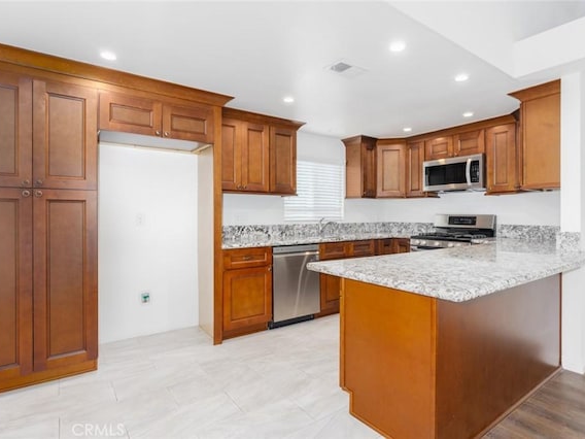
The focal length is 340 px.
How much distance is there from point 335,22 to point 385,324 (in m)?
1.75

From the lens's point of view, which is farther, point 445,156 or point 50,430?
point 445,156

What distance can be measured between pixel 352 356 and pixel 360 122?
9.69 feet

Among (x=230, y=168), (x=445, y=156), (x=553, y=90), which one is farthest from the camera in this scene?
(x=445, y=156)

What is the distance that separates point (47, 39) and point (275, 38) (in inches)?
57.9

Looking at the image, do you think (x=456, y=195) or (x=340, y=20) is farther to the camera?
(x=456, y=195)

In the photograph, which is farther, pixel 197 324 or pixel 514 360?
pixel 197 324

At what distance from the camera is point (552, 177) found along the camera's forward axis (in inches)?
110

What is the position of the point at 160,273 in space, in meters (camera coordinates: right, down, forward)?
(-1.39, 0.57, 3.58)

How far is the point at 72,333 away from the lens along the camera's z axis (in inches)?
101

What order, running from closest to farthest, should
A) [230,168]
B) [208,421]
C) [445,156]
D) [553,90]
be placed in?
[208,421]
[553,90]
[230,168]
[445,156]

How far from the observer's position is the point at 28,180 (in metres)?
2.41

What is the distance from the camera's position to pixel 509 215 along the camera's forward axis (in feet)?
13.6

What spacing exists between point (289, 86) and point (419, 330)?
7.49ft

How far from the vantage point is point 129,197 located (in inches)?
134

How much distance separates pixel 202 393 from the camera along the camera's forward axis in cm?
234

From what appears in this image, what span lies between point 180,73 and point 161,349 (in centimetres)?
241

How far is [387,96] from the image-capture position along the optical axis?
127 inches

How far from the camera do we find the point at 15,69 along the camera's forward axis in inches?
93.3

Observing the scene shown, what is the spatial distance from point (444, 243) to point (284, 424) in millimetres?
3047

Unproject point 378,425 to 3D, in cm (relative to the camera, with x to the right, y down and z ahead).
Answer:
(48, 113, 185)

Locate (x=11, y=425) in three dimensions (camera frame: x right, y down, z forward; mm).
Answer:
(-1647, 1207, 2005)

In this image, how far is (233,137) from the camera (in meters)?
3.64
